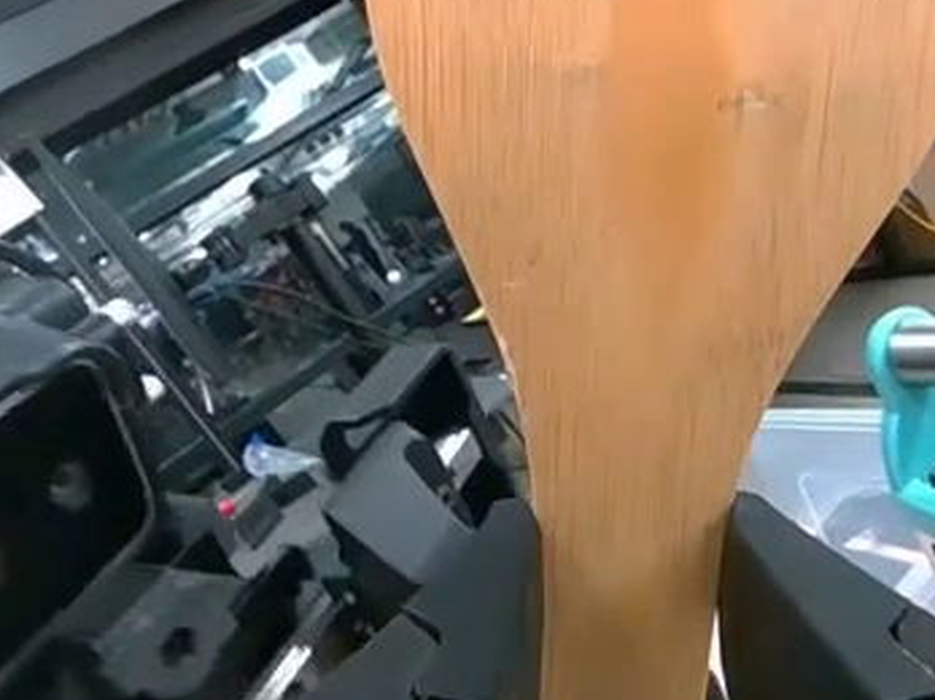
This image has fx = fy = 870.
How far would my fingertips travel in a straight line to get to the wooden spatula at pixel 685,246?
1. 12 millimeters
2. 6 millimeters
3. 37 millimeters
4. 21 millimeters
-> 3.
